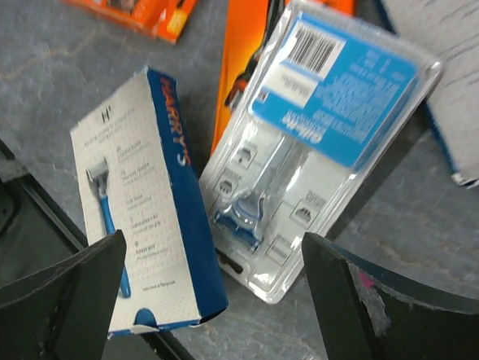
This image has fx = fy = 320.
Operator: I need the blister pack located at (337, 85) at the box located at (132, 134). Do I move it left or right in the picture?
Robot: Left
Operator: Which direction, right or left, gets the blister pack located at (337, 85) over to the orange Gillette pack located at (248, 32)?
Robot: Left
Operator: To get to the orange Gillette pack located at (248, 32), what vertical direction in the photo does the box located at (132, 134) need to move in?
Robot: Up
